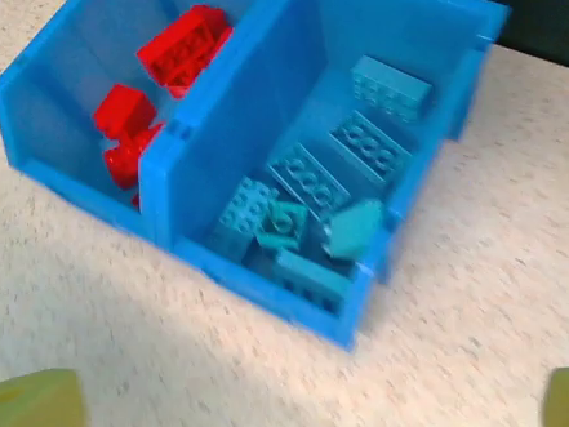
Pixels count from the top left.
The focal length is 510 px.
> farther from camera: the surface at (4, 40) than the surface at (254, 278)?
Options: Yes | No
Yes
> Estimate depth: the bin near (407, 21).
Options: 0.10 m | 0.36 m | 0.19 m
0.36 m
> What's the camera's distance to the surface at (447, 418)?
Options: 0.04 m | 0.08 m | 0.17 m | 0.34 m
0.34 m
